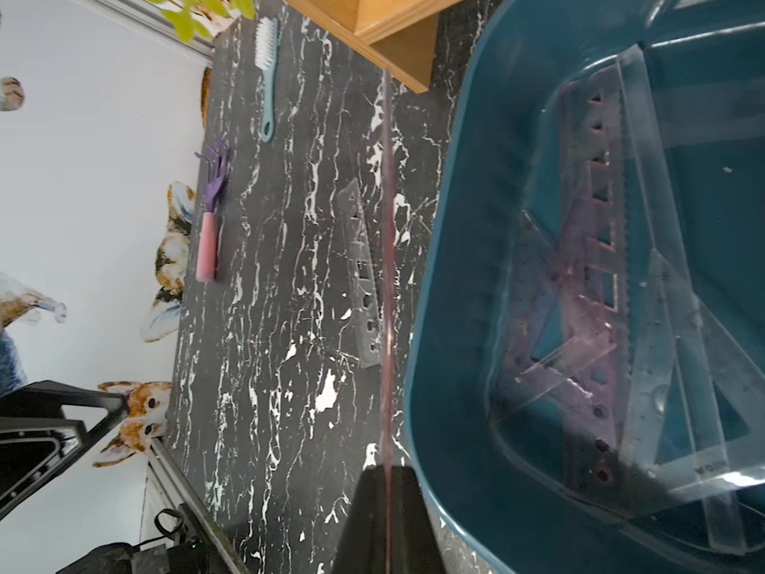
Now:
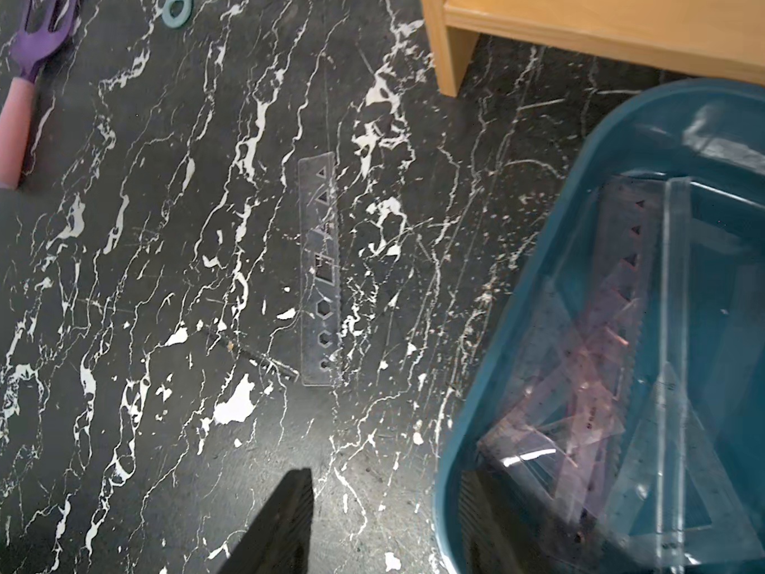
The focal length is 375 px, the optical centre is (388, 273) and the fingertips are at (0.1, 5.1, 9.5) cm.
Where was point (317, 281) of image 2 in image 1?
[360, 281]
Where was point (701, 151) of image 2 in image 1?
[647, 12]
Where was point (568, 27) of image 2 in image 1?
out of view
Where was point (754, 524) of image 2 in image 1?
out of view
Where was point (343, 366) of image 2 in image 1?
[385, 344]
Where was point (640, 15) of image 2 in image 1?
out of view
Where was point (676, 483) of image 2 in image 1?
[698, 389]
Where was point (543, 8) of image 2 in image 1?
out of view
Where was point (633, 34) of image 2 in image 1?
out of view
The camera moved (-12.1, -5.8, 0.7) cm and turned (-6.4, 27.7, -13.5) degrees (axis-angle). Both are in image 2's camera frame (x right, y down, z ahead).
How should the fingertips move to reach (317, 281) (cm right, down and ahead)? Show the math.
Match in image 1: (360, 281)
Lens distortion: small
Corrected for the turn = (360, 281) rotated by (6.4, -27.7, 13.5) degrees = (159, 204)
Disparity in x = 159 - 317 = -158 px
Pixels from centre = 159 - 388 = -229 px
Depth = (focal length * move right - pixels from centre * move ahead) / disparity = (375 * (-12.1) - (-229) * 0.7) / (-158) = (-4537.5 - (-160.3)) / (-158) = -4377.2 / (-158) = 27.7 cm
Right of the camera = (x - centre x) * depth / focal length = (317 - 388) * 27.7 / 375 = -5.2 cm
Down from the camera = (y - centre y) * depth / focal length = (281 - 273) * 27.7 / 375 = 0.6 cm
From the fingertips = (right, down, depth) - fingertips = (-5.2, 0.6, 27.7) - (0.1, 5.1, 9.5) = (-5.3, -4.5, 18.2) cm
Between the fingers? no
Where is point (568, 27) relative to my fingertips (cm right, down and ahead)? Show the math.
Match in image 1: out of view, so can't triangulate
Depth by eye: about 17.5 cm
Right of the camera: about 8.5 cm
Down from the camera: about -10.8 cm
From the fingertips = (right, down, depth) - fingertips = (8.5, -10.8, 17.5) - (0.1, 5.1, 9.5) = (8.4, -15.9, 8.0) cm
Between the fingers? no
